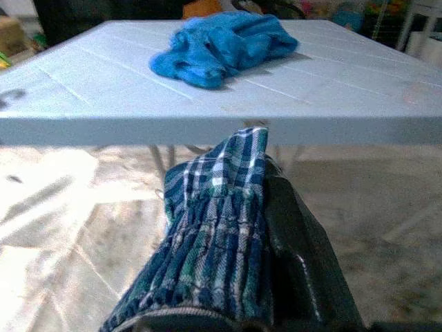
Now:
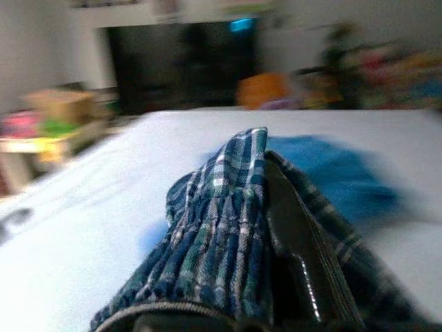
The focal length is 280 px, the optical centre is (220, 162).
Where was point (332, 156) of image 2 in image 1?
[255, 18]
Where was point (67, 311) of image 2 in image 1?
[111, 90]
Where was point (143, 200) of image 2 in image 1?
[130, 59]
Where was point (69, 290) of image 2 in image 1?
[106, 86]
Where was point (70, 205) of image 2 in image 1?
[76, 63]
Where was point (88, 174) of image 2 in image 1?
[76, 52]
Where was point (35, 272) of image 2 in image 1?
[78, 83]
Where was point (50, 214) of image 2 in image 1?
[64, 67]
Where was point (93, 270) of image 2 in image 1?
[116, 80]
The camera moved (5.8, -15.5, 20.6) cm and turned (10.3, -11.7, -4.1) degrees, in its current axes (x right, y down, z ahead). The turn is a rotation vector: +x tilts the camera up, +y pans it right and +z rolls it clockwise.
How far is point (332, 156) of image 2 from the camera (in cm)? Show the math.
Same point in image 1: (255, 18)
Lens distortion: small
With the camera's turn undone = (255, 18) rotated by (-10.3, 11.7, 4.1) degrees = (319, 76)
Parallax in y = 76 − 156 = -80 px
Pixels from centre = 76 − 162 = -86 px
Depth = (focal length × move down − pixels from centre × move ahead) / parallax = (280 × (-15.5) − (-86) × 20.6) / (-80) = (-4340 − (-1771.6)) / (-80) = -2568.4 / (-80) = 32.1 cm
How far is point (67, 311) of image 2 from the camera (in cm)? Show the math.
Same point in image 1: (111, 90)
Lens distortion: small
With the camera's turn undone = (111, 90) rotated by (-10.3, 11.7, 4.1) degrees = (178, 139)
Parallax in y = 139 − 311 = -172 px
Pixels from centre = 139 − 162 = -23 px
Depth = (focal length × move down − pixels from centre × move ahead) / parallax = (280 × (-15.5) − (-23) × 20.6) / (-172) = (-4340 − (-473.8)) / (-172) = -3866.2 / (-172) = 22.5 cm
